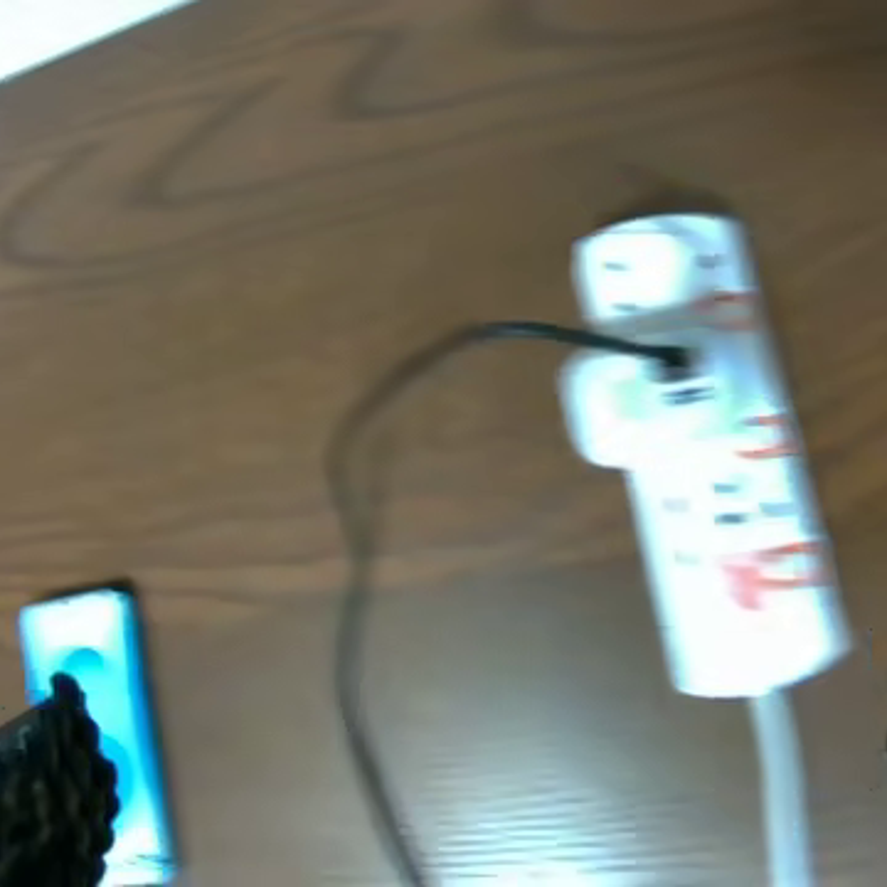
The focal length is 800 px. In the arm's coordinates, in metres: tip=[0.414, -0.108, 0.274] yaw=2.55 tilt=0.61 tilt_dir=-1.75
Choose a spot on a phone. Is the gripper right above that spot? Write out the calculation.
Phone: pixel (80, 639)
Spot straight below the gripper: (638, 593)
Error right in the image ≈ -0.305 m
Error up in the image ≈ -0.034 m
Image right, in the arm's axes = (cos(yaw), sin(yaw)) = (cos(2.55), sin(2.55)) = (-0.830, 0.558)
Image up, in the arm's axes = (-sin(yaw), cos(yaw)) = (-0.558, -0.830)
Move = error right × image right + error up × image up = -0.305 × (-0.830, 0.558) + (-0.034) × (-0.558, -0.830) = (0.272, -0.142) m
Goal = tip + move = (0.414, -0.108) + (0.272, -0.142) = (0.686, -0.250) m
Distance to move = √(0.272² + (-0.142)²) = 0.307 m
Lined up (within 0.02 m)? 0.307 ≥ 0.02, so no
